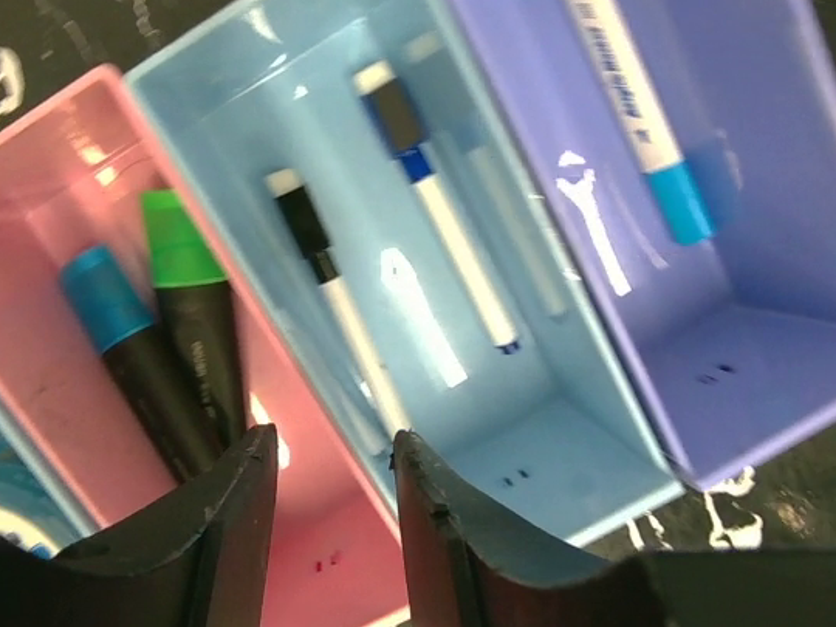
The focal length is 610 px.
If you cropped rows off the top of the photo one at a time, which of the blue cap at column 680, row 205 or the blue-capped marker at column 113, row 327 would disappear first?
[A] the blue-capped marker [B] the blue cap
B

Suppose someone at the camera is told the blue-capped marker at column 113, row 327 is rightward of the blue cap at column 680, row 205. Were they told the truth?
[A] yes [B] no
B

If the blue-capped marker at column 113, row 327 is dragged toward the blue cap at column 680, row 205, which side of the blue-capped marker at column 113, row 327 trails, right or left?
[A] right [B] left
B

Suppose another picture is butted against this photo's right edge. Is the purple bin at column 776, row 231 nearer that shared border than the opposite edge?
[A] no [B] yes
B

